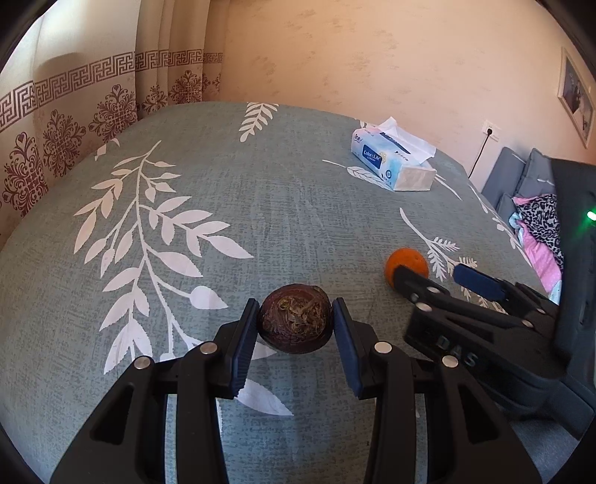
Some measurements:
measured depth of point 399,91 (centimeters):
84.6
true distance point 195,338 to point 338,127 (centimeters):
43.1
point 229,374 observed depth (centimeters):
6.7
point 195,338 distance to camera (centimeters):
12.9
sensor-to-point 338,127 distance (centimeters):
40.7
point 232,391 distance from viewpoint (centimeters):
6.3
